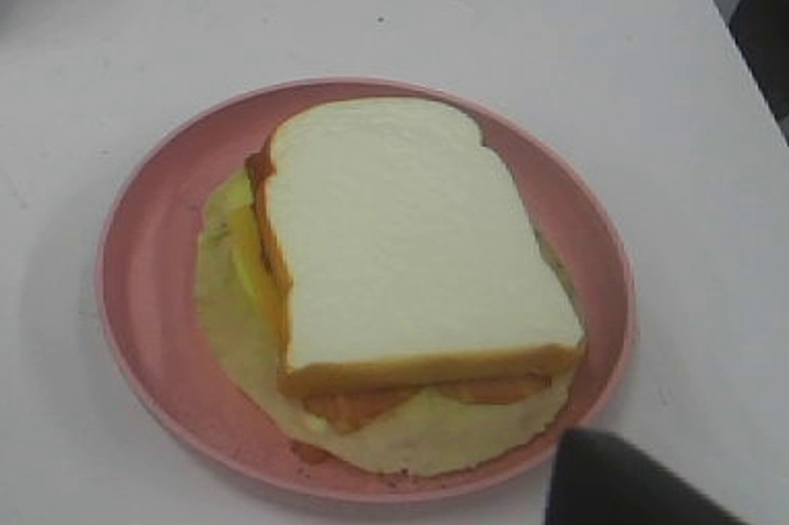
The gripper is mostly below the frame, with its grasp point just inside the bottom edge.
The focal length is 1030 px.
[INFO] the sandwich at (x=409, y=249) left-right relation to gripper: right
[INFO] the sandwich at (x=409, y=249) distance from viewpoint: 38.5 centimetres
